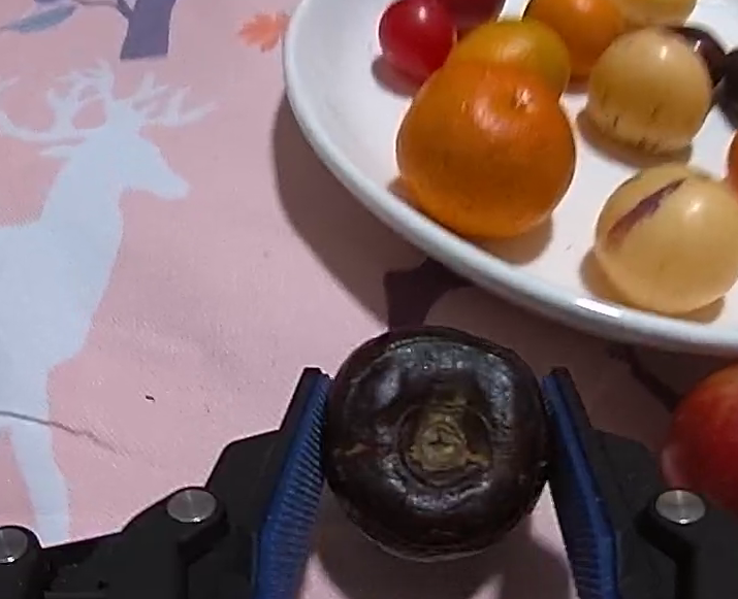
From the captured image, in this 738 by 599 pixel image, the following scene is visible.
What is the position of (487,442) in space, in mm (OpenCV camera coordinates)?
(19, 24, 101)

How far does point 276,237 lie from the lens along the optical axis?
0.183 meters

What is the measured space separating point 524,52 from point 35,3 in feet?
0.936

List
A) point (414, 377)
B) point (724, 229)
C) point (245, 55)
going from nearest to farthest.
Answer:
1. point (414, 377)
2. point (724, 229)
3. point (245, 55)

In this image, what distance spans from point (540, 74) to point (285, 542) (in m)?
0.154

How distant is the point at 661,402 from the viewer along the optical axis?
0.147 meters

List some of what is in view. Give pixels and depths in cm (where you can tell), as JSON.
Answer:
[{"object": "dark purple fruit", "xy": [437, 437], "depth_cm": 10.2}, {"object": "white plate", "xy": [339, 108]}]

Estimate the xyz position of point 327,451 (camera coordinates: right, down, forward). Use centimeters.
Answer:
(-0.7, 2.6, 10.8)

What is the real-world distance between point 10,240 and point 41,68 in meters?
0.112

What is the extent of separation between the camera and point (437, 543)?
9.8 centimetres

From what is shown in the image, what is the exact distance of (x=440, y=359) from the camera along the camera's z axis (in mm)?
109

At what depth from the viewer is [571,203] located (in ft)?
0.594

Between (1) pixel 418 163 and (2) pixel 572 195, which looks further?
(2) pixel 572 195

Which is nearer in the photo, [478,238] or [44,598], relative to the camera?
[44,598]

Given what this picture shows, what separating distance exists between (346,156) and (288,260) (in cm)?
3.6

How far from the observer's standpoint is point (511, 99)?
14.6cm

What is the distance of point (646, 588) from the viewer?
66mm

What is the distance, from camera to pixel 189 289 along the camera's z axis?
6.73 inches
